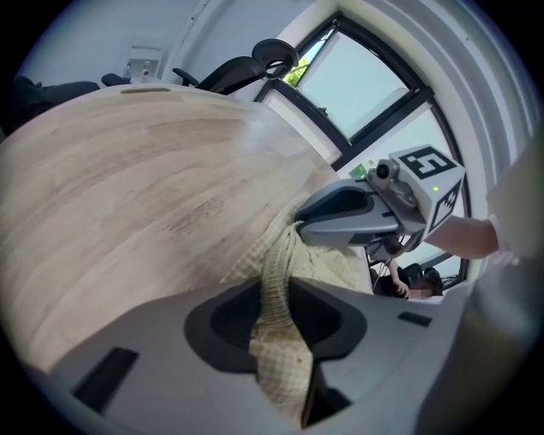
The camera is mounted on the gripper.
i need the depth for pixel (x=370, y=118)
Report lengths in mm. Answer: 816 millimetres
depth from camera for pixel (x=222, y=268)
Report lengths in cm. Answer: 10.5 centimetres
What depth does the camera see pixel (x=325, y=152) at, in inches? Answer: 38.7 inches
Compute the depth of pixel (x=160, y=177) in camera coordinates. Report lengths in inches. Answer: 4.0 inches
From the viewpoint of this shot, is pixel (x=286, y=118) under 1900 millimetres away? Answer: Yes
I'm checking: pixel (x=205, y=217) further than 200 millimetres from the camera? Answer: No
